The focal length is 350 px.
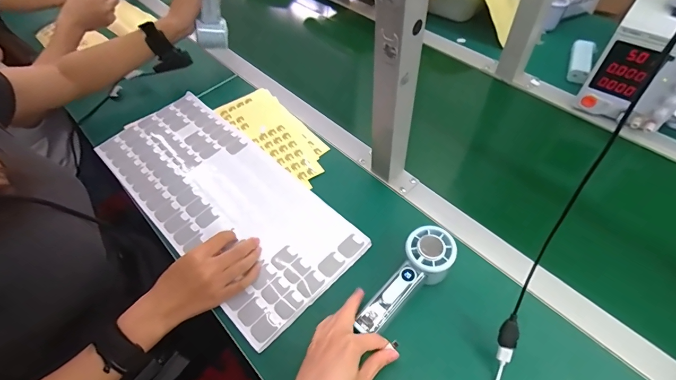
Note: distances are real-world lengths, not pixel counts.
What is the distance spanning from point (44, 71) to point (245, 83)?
34.4 centimetres

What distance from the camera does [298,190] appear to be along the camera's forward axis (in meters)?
0.552

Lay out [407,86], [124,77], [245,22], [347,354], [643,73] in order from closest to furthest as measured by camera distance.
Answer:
[347,354]
[407,86]
[643,73]
[124,77]
[245,22]

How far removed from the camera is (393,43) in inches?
14.58

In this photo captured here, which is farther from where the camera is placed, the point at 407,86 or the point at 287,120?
the point at 287,120

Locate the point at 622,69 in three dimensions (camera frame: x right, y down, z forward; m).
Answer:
(0.433, -0.183, 0.539)

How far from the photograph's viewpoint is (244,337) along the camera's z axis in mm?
427

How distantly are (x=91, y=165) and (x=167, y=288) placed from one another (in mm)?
577

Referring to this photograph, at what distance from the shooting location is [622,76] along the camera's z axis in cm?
54.4

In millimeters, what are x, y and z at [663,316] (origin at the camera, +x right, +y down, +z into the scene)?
(423, 164, 462)

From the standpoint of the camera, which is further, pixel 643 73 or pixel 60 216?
pixel 643 73

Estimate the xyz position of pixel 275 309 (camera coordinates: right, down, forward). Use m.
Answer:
(-0.078, 0.148, 0.438)

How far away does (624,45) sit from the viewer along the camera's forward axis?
522mm

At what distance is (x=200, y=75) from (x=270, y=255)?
49.7cm

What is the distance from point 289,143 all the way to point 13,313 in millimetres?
402

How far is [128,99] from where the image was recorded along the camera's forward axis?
74.2cm

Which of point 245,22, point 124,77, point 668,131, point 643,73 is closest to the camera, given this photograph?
point 643,73

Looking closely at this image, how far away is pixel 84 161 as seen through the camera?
2.689 ft

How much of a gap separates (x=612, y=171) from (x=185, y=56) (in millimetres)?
851

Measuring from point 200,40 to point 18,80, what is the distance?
306 mm

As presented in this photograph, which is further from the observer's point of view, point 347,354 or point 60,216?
point 60,216

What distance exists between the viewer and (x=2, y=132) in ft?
1.582

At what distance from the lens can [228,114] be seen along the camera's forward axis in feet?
2.179
